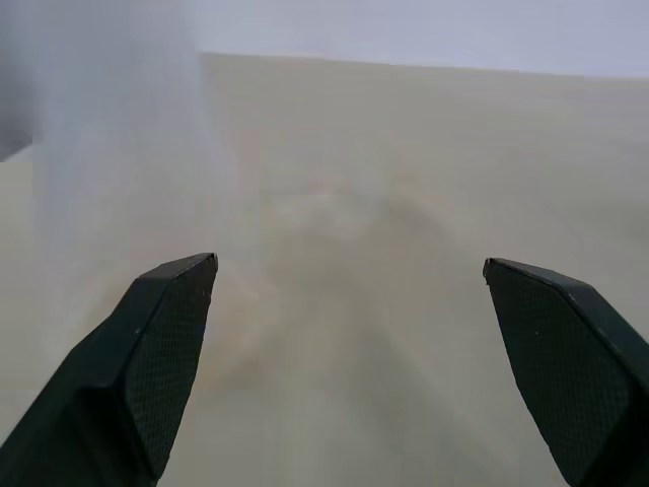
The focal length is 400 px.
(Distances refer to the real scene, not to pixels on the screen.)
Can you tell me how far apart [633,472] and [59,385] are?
0.274 ft

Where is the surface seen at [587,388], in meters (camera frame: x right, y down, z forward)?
(0.043, 0.023, 0.064)

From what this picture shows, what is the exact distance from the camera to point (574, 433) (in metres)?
0.066

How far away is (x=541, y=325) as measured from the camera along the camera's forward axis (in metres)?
0.077

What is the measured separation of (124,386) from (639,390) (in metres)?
0.073

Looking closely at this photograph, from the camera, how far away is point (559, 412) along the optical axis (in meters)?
0.070

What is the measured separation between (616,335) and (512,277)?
0.029m

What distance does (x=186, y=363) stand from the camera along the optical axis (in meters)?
0.080

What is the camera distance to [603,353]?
0.061 meters

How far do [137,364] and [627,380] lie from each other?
7.2 centimetres

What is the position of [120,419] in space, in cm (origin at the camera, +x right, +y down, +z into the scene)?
(-2.9, 2.5, 5.7)

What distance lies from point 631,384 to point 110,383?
74mm

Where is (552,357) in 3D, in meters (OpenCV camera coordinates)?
(0.042, 0.021, 0.073)

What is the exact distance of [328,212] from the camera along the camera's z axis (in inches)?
9.61

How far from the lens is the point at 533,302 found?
8.0cm

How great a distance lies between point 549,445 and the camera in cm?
7.5

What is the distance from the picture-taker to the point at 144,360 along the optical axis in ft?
0.203
